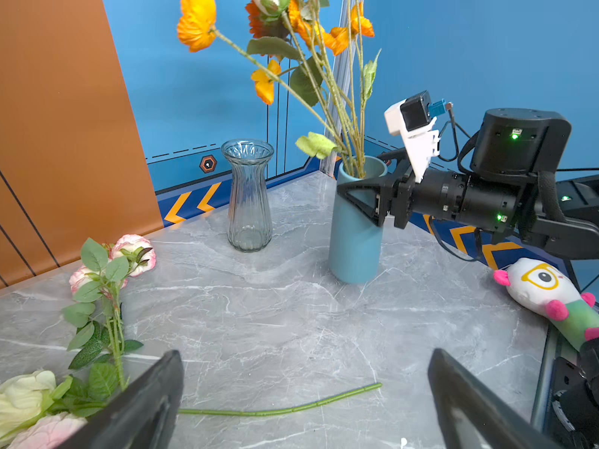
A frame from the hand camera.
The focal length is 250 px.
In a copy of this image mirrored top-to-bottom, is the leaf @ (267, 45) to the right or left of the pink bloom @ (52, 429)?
right
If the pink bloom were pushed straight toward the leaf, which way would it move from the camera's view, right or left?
right
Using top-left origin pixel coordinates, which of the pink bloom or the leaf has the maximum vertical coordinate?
the pink bloom
